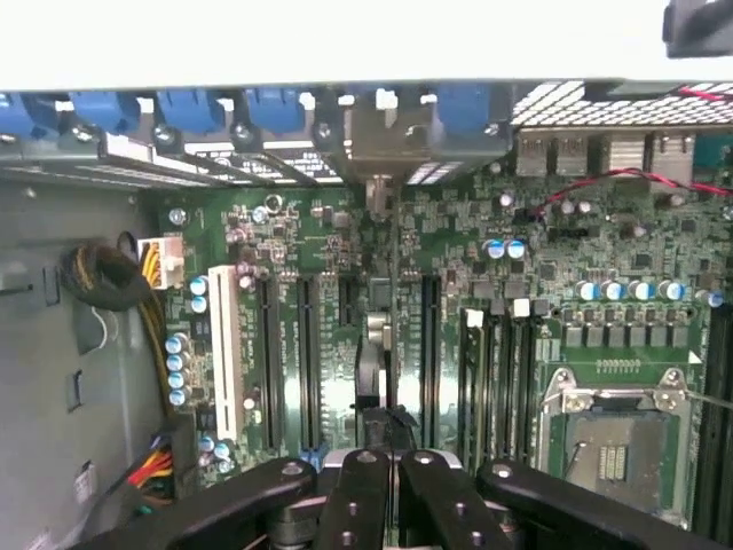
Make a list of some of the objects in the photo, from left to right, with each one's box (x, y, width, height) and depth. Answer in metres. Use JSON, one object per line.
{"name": "blue plastic clip", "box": [0, 93, 60, 47], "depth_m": 0.102}
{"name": "black cable bundle", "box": [60, 244, 92, 68], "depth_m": 0.173}
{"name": "blue plastic clip", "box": [69, 92, 72, 42], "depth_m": 0.102}
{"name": "blue plastic clip", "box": [157, 88, 69, 46], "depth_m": 0.101}
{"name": "green motherboard", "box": [160, 170, 573, 355], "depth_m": 0.220}
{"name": "white PCI slot", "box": [207, 266, 37, 176], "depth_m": 0.218}
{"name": "blue plastic clip", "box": [244, 87, 61, 47], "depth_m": 0.099}
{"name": "black RAM slot", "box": [257, 281, 27, 168], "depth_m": 0.231}
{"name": "black RAM slot", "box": [298, 277, 24, 172], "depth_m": 0.233}
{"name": "blue plastic clip", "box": [299, 443, 30, 29], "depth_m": 0.232}
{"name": "black RAM slot", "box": [338, 276, 20, 51], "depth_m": 0.224}
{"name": "black RAM slot", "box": [420, 276, 21, 172], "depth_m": 0.219}
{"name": "blue plastic clip", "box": [436, 84, 54, 50], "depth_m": 0.100}
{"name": "black RAM slot", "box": [458, 311, 37, 163], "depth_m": 0.225}
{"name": "black RAM slot", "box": [495, 315, 20, 143], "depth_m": 0.230}
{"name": "black RAM slot", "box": [514, 317, 23, 146], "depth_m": 0.226}
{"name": "black RAM slot", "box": [693, 305, 40, 240], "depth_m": 0.236}

